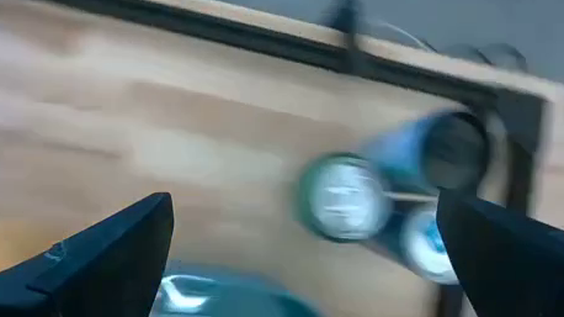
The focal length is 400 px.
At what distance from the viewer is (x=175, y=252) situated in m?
0.377

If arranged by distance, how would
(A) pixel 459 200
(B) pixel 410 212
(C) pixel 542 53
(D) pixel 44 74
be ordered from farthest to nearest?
(C) pixel 542 53
(D) pixel 44 74
(B) pixel 410 212
(A) pixel 459 200

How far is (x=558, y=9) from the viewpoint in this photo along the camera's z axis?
1370mm

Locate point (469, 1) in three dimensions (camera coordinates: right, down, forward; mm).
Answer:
(632, -526, 1332)

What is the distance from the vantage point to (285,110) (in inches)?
15.56

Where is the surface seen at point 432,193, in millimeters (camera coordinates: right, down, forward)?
(94, 21, 252)

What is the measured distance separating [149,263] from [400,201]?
0.216 metres

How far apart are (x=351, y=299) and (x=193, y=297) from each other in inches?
5.87

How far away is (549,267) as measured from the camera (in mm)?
71

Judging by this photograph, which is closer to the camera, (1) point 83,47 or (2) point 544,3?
(1) point 83,47

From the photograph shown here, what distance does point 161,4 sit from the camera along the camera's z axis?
0.373 m

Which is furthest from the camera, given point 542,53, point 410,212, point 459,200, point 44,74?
point 542,53

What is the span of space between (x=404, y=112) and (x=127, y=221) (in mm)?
364

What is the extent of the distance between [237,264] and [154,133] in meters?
0.146

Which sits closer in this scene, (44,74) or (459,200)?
(459,200)

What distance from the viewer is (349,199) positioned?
273mm

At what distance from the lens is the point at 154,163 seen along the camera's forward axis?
1.240ft

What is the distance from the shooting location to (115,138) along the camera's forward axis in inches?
14.76

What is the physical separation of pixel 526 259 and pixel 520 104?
0.386 metres

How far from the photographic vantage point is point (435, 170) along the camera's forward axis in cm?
24.9

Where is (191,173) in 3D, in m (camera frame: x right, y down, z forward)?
(-0.086, 0.014, 0.382)

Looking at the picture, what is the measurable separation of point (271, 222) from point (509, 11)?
1.359m

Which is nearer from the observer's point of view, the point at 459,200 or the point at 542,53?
the point at 459,200
